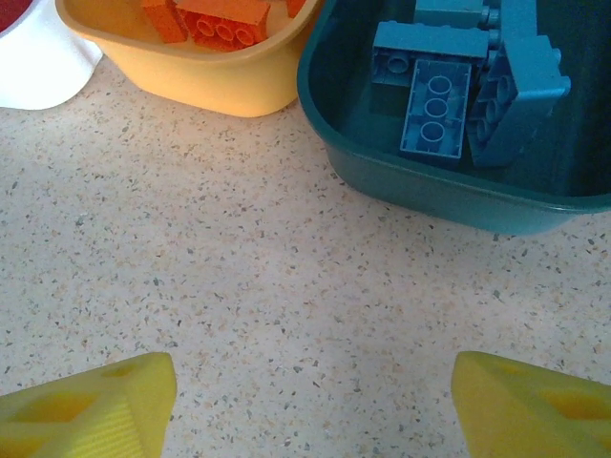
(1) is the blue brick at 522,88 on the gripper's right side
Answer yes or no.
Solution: Yes.
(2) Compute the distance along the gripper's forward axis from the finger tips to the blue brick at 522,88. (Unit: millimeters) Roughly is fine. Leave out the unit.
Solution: 101
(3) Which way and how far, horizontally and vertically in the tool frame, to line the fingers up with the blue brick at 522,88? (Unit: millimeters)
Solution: right 90 / up 58
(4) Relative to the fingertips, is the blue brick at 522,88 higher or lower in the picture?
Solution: Higher.
